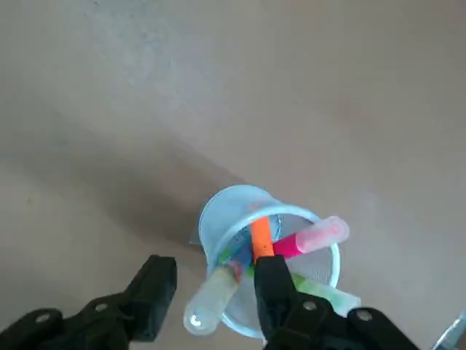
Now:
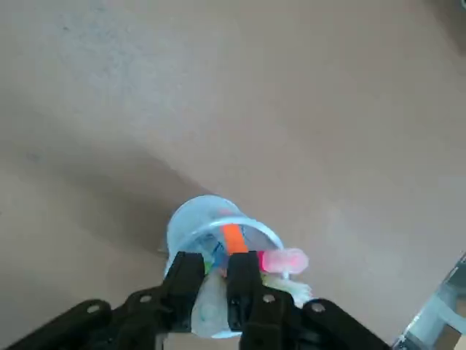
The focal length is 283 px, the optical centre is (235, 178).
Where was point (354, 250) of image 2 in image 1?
[394, 245]
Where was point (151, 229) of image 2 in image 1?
[182, 220]
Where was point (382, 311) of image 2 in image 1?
[421, 311]
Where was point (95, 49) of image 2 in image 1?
[126, 26]
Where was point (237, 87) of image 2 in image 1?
[274, 68]
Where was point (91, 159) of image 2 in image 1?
[121, 144]
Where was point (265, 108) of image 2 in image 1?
[304, 91]
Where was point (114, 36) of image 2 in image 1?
[146, 12]
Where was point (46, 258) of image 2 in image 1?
[74, 249]
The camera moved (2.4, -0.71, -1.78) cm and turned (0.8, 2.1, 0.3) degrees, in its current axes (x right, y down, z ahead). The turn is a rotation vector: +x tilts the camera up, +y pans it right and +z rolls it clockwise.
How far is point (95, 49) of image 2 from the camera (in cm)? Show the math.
In image 1: (126, 26)
Lens distortion: small
Corrected for the turn = (126, 26) rotated by (-0.8, -2.1, -0.3) degrees = (114, 29)
Disparity in y = 29 - 49 = -20 px
Pixels from centre = 29 - 178 = -149 px
Depth = (focal length · move down - pixels from centre · move ahead) / disparity = (283 · (-0.71) - (-149) · (-1.78)) / (-20) = (-200.93 - 265.22) / (-20) = -466.15 / (-20) = 23.3 cm
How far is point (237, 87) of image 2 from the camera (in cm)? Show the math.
In image 1: (274, 68)
Lens distortion: small
Corrected for the turn = (274, 68) rotated by (-0.8, -2.1, -0.3) degrees = (263, 73)
Disparity in x = 263 - 237 = 26 px
Pixels from centre = 263 - 235 = 28 px
Depth = (focal length · move right - pixels from centre · move ahead) / disparity = (283 · 2.4 - 28 · (-1.78)) / 26 = (679.2 - (-49.84)) / 26 = 729.04 / 26 = 28.0 cm
